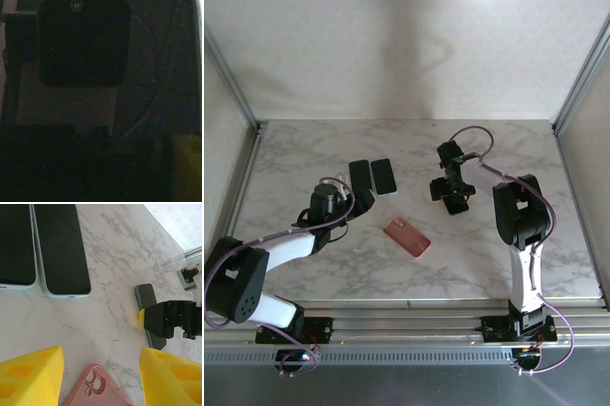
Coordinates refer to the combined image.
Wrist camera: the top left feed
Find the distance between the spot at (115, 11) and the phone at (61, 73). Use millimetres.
19 millimetres
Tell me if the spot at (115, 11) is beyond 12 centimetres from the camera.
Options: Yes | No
No
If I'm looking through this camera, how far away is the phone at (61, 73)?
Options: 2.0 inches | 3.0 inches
3.0 inches
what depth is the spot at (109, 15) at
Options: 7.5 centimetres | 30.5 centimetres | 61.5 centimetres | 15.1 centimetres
7.5 centimetres
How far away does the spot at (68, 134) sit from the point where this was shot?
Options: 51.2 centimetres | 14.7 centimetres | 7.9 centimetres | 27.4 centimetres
7.9 centimetres
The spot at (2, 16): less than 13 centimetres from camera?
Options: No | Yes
Yes
